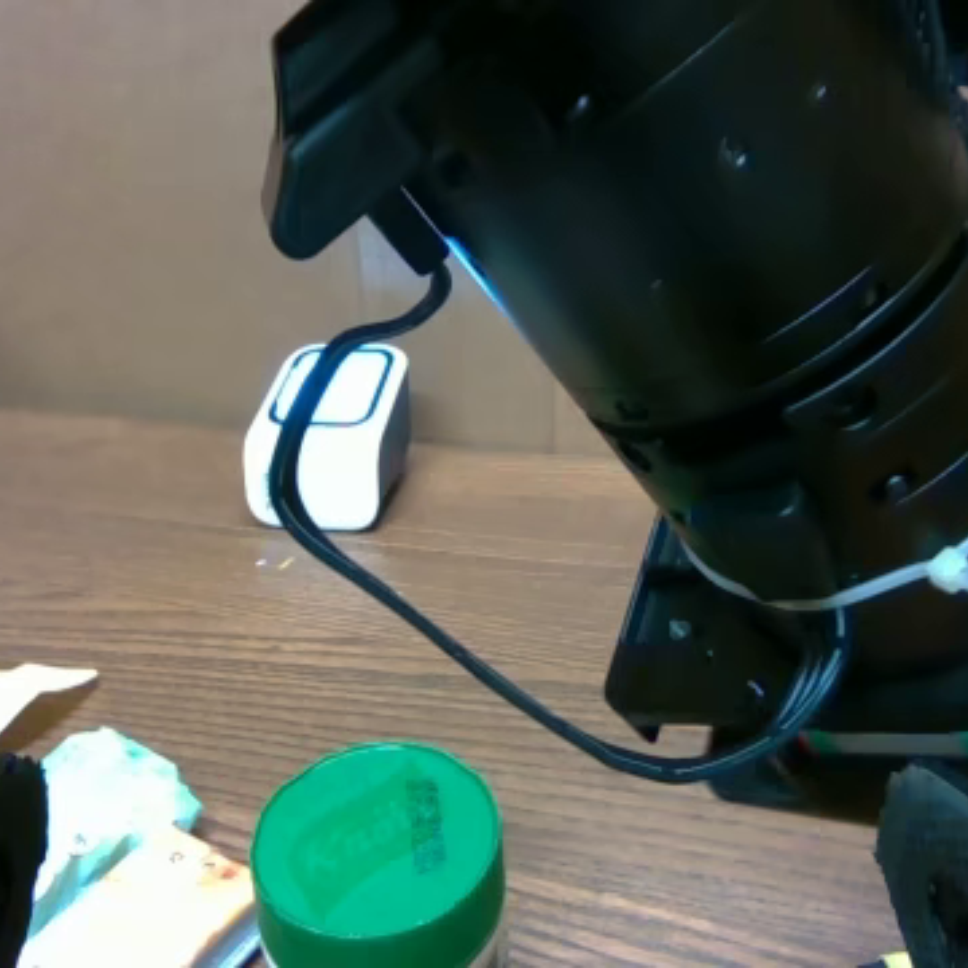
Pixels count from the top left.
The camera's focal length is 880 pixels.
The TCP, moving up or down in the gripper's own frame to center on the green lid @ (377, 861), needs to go 0.108m down.
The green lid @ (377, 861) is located 0.142m from the end effector's fingertips.
